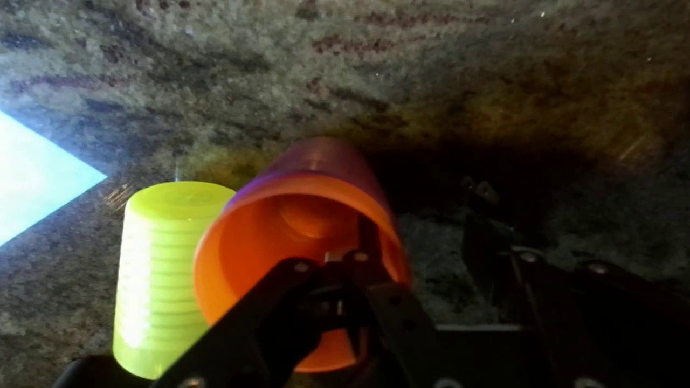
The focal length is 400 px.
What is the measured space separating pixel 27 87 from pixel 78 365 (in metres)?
0.194

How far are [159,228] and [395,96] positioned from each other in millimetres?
135

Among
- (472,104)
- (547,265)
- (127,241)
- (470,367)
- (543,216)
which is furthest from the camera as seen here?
(543,216)

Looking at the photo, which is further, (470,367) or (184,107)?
(184,107)

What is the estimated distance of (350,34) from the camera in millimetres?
200

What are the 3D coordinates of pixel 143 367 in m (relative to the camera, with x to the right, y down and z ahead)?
(-0.099, 0.083, 0.192)

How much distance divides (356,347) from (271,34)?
158 millimetres

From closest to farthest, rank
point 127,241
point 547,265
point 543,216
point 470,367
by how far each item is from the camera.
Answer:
point 470,367 → point 547,265 → point 127,241 → point 543,216

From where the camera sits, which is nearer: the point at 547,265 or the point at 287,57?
the point at 547,265

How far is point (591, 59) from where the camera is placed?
0.663ft

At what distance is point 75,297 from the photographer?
0.271 meters

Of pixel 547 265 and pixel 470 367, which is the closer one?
pixel 470 367

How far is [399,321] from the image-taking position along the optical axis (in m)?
0.089

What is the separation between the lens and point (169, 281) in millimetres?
187

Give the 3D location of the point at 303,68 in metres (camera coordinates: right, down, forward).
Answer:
(-0.023, -0.067, 0.207)

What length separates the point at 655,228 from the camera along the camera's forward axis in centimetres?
23.9

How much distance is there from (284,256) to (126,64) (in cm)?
13.1

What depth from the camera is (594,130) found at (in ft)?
0.711

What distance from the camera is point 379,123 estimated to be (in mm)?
218

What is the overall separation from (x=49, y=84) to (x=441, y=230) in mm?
235

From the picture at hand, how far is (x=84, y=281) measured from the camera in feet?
0.873

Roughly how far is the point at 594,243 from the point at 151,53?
0.277m

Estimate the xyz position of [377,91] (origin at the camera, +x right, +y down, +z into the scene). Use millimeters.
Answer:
(16, -56, 211)
